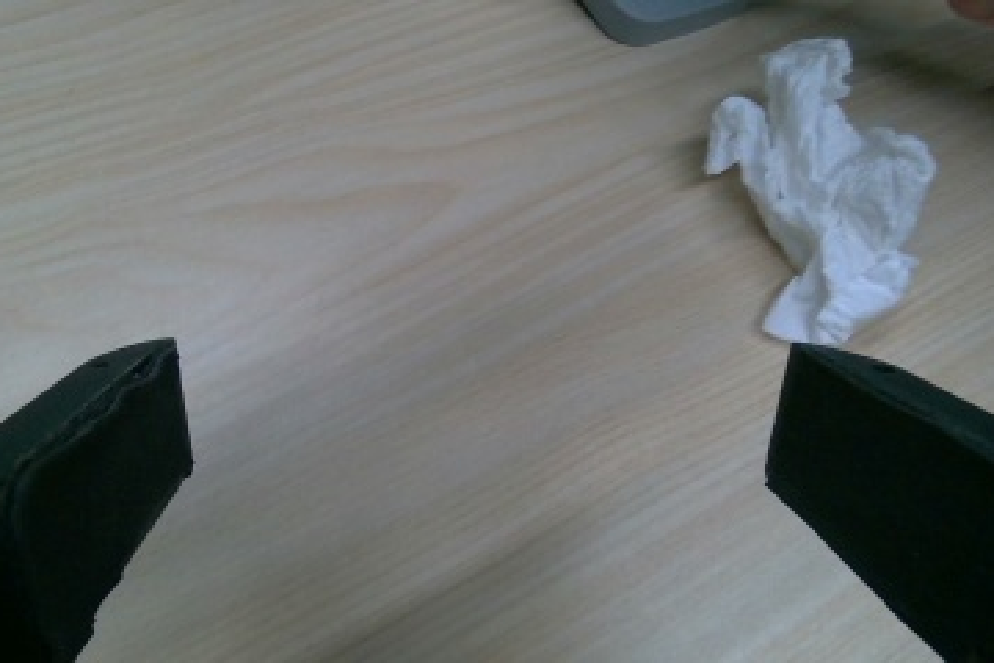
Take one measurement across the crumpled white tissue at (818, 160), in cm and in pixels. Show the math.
True size: about 7.9 cm
Edges: (779, 51), (874, 316)
Size in pixels = sqrt((874 - 779)^2 + (316 - 51)^2) = 282 px
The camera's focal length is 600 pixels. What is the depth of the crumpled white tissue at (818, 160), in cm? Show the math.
Distance = focal length * true size / size in pixels = 600 * 7.9 / 282 = 16.8 cm
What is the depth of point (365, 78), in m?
0.187
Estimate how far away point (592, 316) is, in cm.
15.7
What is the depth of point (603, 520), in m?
0.134
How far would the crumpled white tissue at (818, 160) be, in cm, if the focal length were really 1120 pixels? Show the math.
Distance = focal length * true size / size in pixels = 1120 * 7.9 / 282 = 31.4 cm
